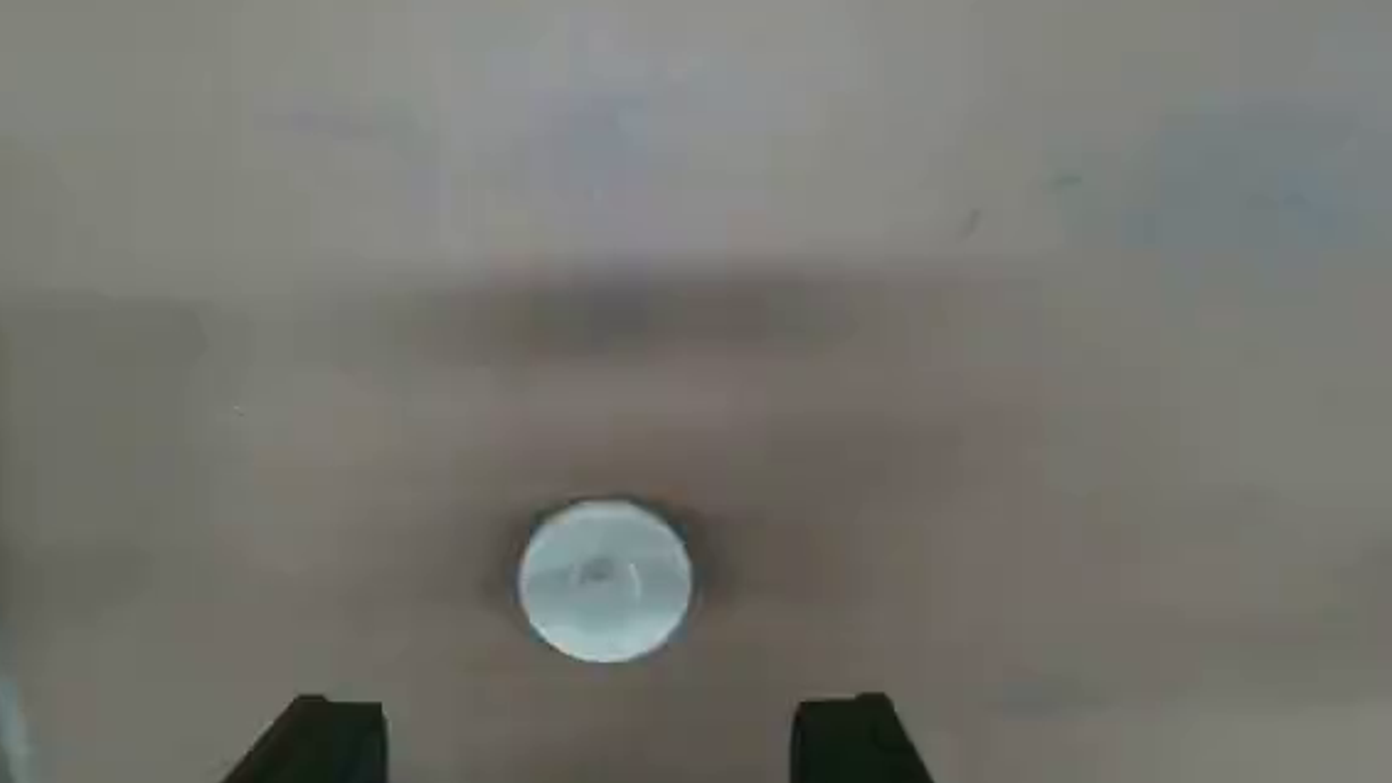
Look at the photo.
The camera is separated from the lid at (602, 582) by 14 inches.
